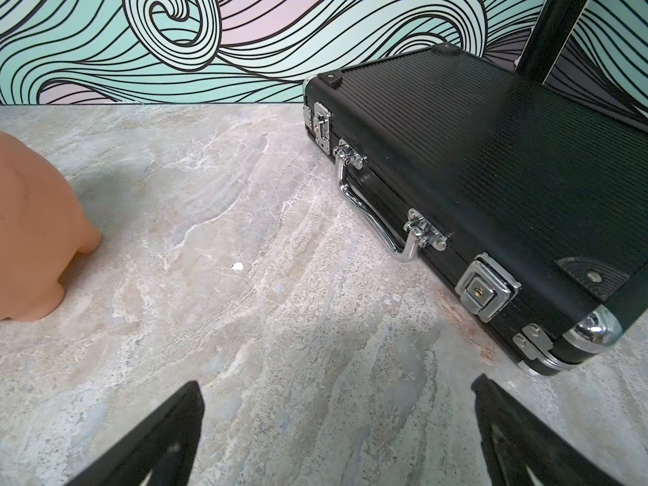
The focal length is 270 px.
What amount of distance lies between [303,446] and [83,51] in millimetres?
518

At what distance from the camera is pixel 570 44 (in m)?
0.332

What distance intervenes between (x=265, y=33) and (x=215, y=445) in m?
0.420

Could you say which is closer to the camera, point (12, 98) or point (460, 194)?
point (460, 194)

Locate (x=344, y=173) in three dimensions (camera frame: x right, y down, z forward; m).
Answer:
(0.019, -0.059, 0.248)

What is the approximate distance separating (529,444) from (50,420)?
0.741ft

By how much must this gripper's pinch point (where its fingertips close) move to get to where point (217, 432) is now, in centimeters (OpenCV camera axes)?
(-6.3, 4.8, 5.8)

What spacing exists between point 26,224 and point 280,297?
15.8 centimetres

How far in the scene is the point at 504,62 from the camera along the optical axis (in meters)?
0.386

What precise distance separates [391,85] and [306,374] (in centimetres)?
25.7

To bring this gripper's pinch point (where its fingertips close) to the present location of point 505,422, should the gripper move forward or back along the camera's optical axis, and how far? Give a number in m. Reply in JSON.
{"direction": "back", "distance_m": 0.017}

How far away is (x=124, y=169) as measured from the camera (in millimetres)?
285

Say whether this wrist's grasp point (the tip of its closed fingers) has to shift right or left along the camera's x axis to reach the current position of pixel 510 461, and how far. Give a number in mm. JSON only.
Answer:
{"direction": "right", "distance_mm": 51}

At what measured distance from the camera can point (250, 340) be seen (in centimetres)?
18.4

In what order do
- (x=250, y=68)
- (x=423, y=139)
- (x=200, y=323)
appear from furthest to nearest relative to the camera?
1. (x=250, y=68)
2. (x=423, y=139)
3. (x=200, y=323)

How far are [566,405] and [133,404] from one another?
25.7cm

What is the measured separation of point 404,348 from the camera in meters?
0.182

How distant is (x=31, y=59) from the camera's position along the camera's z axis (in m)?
0.380

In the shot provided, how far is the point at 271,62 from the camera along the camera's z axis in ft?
1.270

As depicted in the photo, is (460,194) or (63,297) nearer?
(460,194)

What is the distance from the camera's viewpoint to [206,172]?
11.24 inches

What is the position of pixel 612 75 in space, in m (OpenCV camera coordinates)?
(0.327, -0.177, 0.296)

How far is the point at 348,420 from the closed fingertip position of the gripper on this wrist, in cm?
7.8

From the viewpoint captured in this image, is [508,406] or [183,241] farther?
[183,241]

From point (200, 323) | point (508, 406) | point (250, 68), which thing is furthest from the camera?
point (250, 68)

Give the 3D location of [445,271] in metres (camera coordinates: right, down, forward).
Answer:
(0.087, 0.019, 0.192)

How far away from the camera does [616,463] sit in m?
0.146
